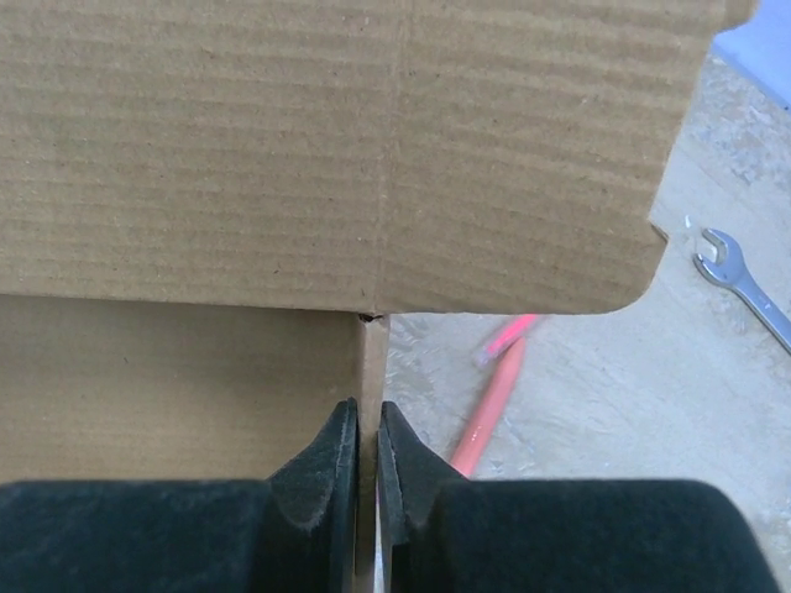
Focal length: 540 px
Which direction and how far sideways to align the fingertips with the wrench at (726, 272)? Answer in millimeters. right: 221
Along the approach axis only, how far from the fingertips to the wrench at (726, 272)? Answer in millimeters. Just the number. 159
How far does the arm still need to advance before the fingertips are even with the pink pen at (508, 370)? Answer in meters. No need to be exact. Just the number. 0.08
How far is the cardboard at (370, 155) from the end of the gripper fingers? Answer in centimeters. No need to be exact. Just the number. 8
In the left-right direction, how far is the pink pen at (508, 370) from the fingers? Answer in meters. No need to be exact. right: 0.07
